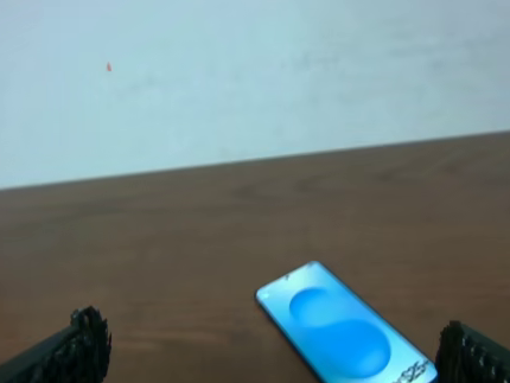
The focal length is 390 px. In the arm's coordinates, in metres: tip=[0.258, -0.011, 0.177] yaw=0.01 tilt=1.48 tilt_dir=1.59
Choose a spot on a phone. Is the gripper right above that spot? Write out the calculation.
Phone: at (373, 369)
Spot straight below the gripper: below the picture
Offset right in the picture ≈ 0.057 m
Offset up in the picture ≈ 0.113 m
Picture right, in the arm's axes = (cos(yaw), sin(yaw)) = (cos(0.01), sin(0.01)) = (1.000, 0.010)
Picture up, in the arm's axes = (-sin(yaw), cos(yaw)) = (-0.010, 1.000)
Move = offset right × picture right + offset up × picture up = 0.057 × (1.000, 0.010) + 0.113 × (-0.010, 1.000) = (0.056, 0.114) m
Goal = tip + move = (0.258, -0.011) + (0.056, 0.114) = (0.314, 0.103) m
Distance to move = √(0.056² + 0.114²) = 0.127 m
Lined up (within 0.02 m)? 0.127 ≥ 0.02, so no
